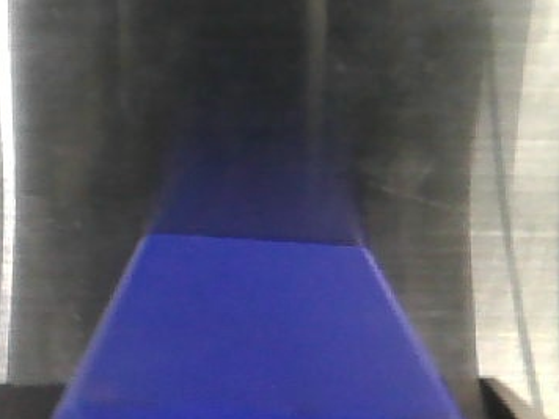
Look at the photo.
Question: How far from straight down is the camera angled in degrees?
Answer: 13

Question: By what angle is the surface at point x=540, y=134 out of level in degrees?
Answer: 0

